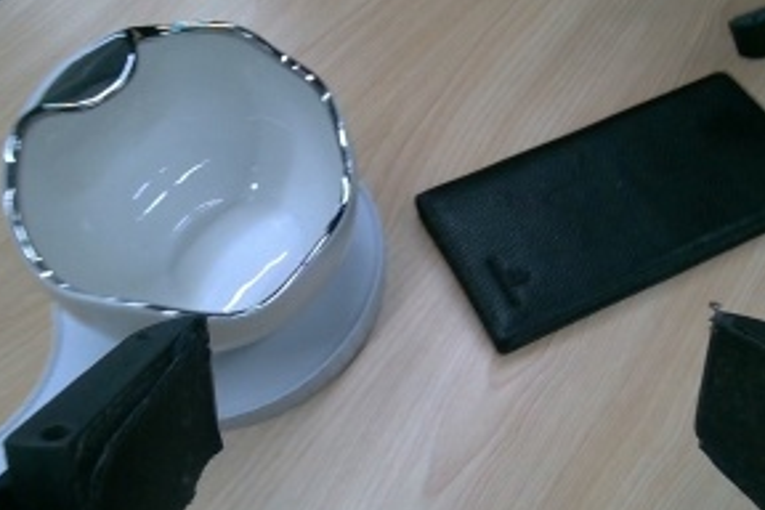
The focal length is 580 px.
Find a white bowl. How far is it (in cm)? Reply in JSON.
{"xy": [179, 166], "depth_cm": 27.7}
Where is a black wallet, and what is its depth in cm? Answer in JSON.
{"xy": [567, 227], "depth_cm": 27.9}
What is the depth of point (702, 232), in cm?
27.3
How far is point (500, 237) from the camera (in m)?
0.279
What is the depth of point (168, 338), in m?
0.084
